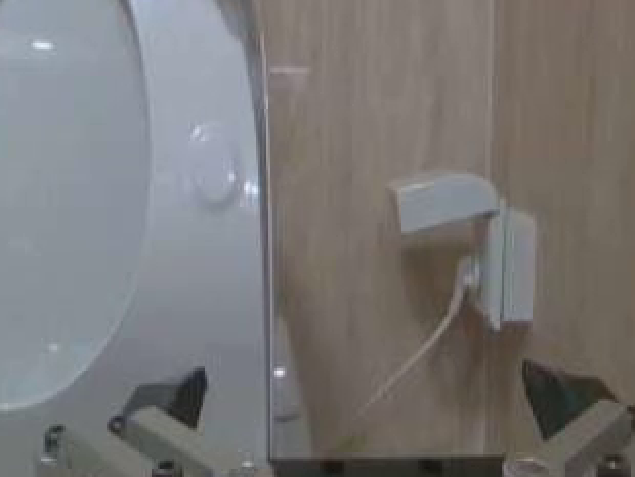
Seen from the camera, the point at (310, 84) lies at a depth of 32 in.
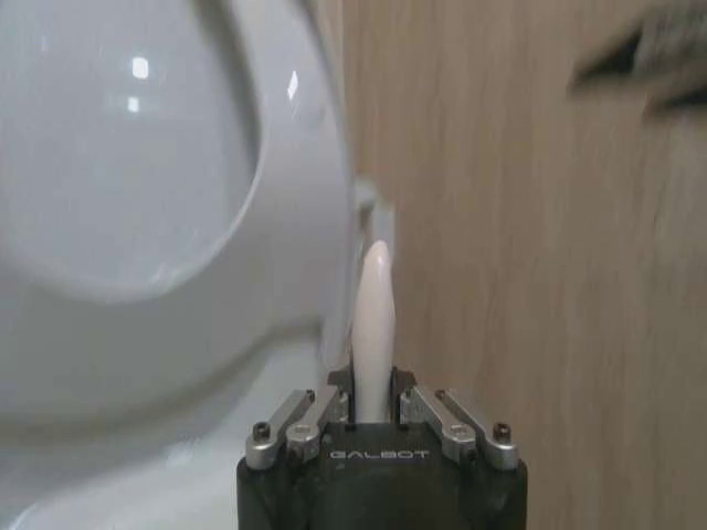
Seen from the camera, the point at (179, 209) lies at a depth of 12 in.
